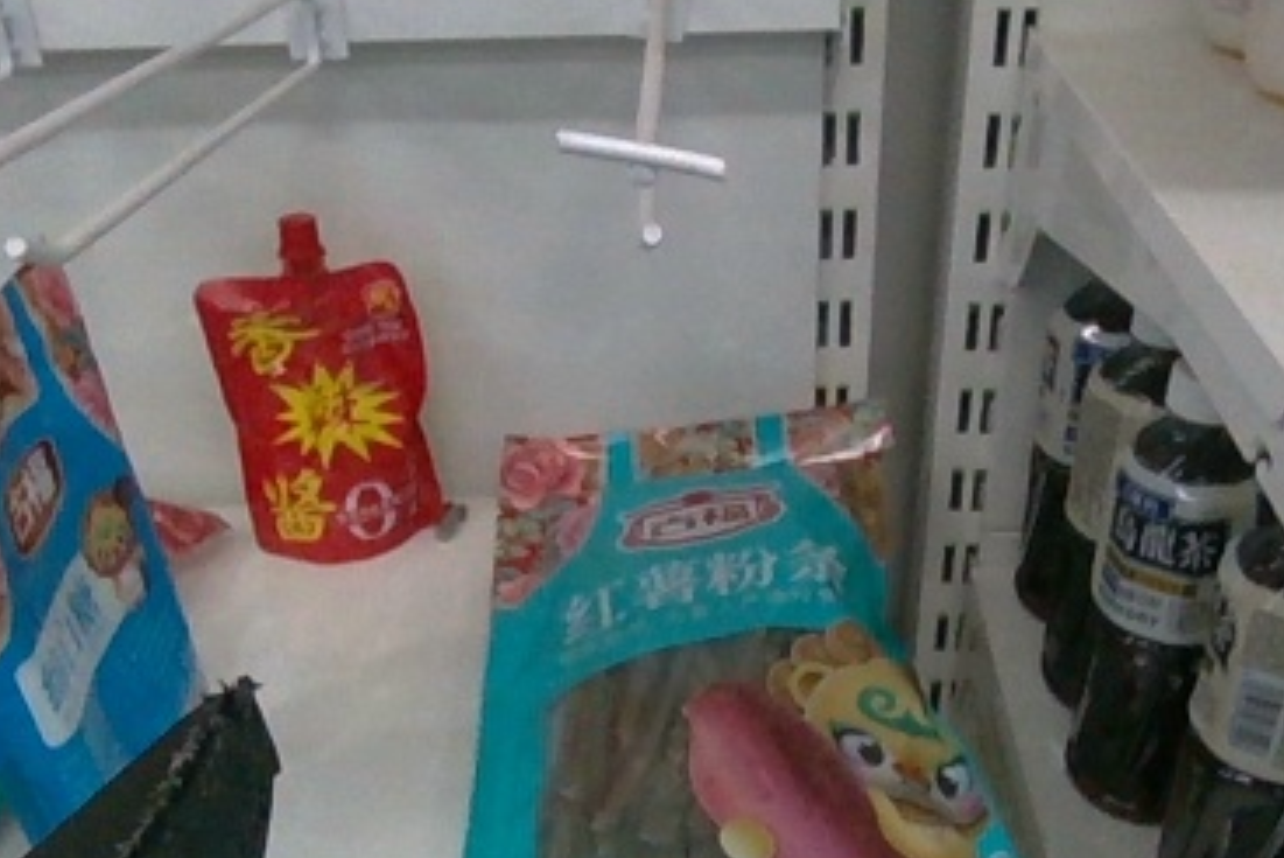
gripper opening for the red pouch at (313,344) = 9.3cm
